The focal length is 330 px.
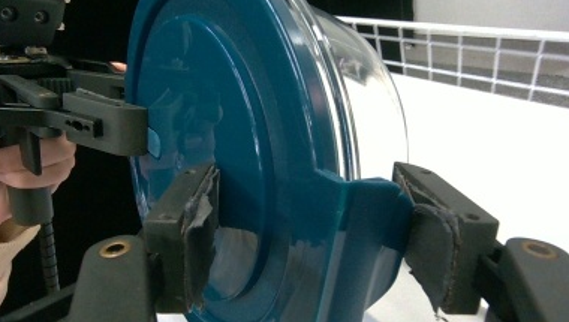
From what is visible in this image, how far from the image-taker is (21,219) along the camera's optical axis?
0.725 ft

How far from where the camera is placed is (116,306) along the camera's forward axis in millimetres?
48

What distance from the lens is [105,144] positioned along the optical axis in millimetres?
152

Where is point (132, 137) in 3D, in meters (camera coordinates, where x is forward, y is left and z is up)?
(0.155, 0.073, 0.012)

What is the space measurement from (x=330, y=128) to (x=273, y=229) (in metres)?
0.031

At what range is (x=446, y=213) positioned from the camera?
0.071 meters

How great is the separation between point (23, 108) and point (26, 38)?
82mm

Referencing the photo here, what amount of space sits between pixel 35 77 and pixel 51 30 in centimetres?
3.6

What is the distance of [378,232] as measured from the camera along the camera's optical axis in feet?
0.228

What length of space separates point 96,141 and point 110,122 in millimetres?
14

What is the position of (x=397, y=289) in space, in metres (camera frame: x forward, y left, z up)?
(0.365, -0.127, -0.145)

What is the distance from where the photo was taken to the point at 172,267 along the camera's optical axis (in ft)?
0.214

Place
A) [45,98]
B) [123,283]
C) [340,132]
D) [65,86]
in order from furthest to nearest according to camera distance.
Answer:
[65,86] → [45,98] → [340,132] → [123,283]

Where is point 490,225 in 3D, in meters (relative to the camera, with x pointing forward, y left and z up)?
(0.067, -0.042, -0.013)

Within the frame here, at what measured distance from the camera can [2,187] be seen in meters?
0.226

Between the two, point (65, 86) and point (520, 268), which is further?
point (65, 86)

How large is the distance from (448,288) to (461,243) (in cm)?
1.1

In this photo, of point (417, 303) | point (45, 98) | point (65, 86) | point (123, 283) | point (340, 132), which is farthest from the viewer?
point (417, 303)

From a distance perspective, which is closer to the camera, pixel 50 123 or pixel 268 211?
pixel 268 211

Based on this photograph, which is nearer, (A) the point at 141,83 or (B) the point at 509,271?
(B) the point at 509,271

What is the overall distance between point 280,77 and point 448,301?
0.062 meters

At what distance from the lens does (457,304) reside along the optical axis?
0.233ft

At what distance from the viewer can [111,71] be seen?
0.715 ft
